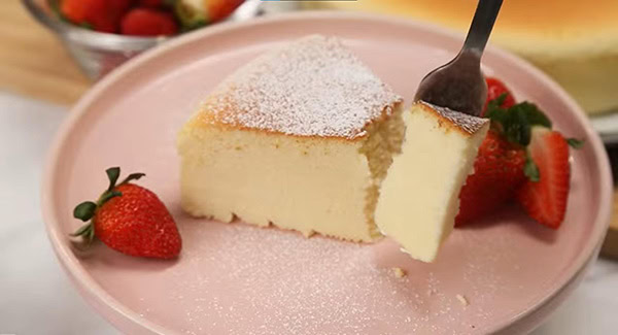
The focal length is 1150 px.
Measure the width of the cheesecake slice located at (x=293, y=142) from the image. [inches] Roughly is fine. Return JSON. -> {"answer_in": 3}
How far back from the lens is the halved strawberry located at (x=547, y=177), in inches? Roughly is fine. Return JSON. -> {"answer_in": 19}
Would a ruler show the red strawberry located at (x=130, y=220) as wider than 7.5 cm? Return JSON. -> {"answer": false}
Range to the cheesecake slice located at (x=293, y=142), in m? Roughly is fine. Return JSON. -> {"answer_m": 0.46}
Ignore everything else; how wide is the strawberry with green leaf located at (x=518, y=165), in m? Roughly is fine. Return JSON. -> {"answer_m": 0.04}
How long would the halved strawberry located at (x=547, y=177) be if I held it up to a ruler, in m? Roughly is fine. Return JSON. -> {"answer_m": 0.04}
